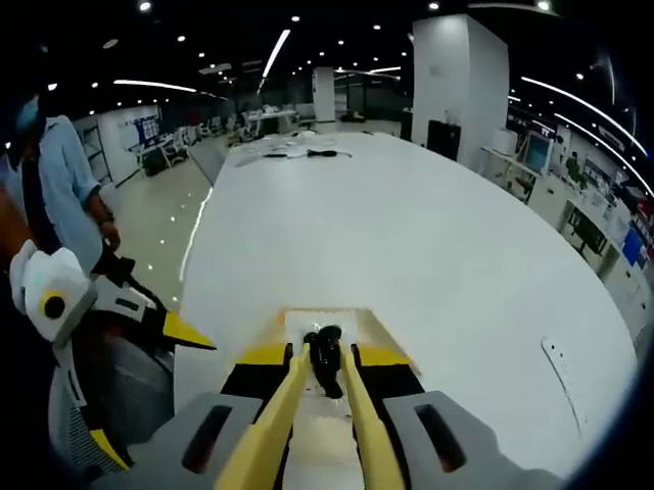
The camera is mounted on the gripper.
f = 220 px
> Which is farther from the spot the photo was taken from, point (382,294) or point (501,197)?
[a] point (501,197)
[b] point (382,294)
a
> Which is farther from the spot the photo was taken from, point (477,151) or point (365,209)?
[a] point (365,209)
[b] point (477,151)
b
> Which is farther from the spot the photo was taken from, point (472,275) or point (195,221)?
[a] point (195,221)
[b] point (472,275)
a
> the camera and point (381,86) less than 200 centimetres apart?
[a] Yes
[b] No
b
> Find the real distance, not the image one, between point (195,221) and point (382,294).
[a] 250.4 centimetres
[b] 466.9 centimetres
a
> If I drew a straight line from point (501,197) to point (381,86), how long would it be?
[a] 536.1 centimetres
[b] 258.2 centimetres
a
